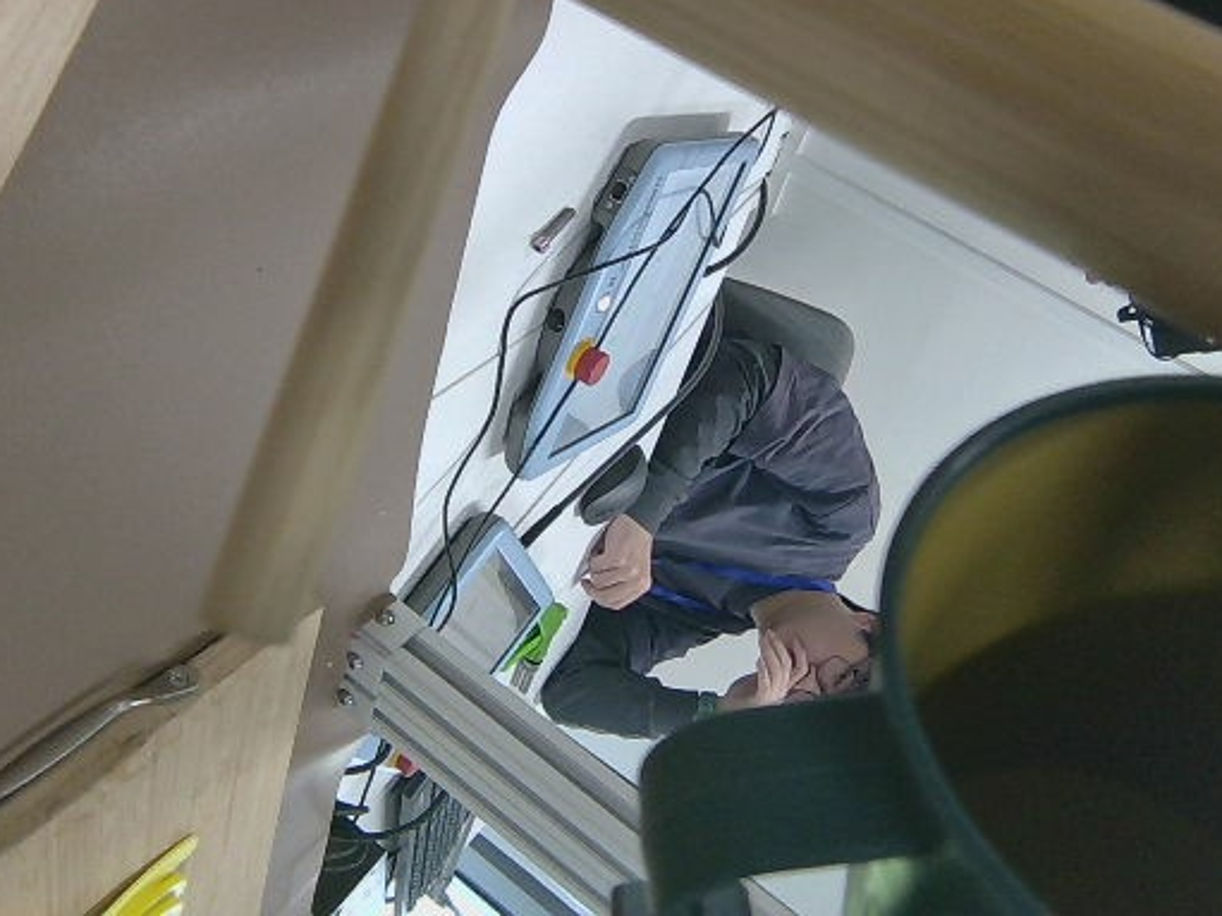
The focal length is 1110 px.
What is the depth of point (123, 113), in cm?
25.9
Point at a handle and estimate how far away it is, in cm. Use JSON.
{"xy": [787, 785], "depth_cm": 11.4}
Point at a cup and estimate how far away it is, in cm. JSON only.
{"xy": [1122, 575], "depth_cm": 14.3}
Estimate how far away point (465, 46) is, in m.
0.12
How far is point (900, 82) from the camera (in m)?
0.10
